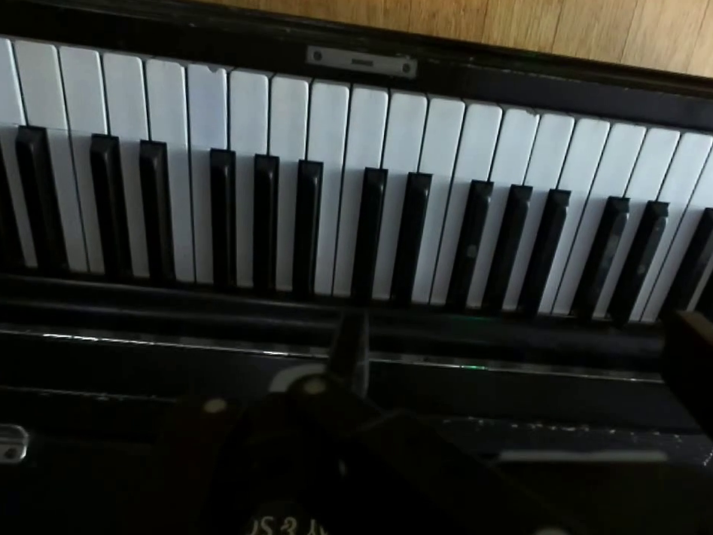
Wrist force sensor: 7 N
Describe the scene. A black piano-style keyboard runs across the upper part of the view, with light wood visible beyond it. The lower part is very dark, with what look like gripper parts and some partial white lettering.
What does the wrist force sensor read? The wrist force sensor reads 7 N.
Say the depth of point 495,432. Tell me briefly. From where the picture was taken, point 495,432 is about 360 mm away.
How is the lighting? Dim, with a very dark lower half
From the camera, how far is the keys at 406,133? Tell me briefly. Along the camera's viewing axis, the keys at 406,133 is 343 mm out.
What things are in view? Piano keyboard, wooden surface, dark gripper parts
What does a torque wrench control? How tightly a bolt is turned
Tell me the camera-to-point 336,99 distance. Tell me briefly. In camera coordinates, point 336,99 has a depth of 335 mm.
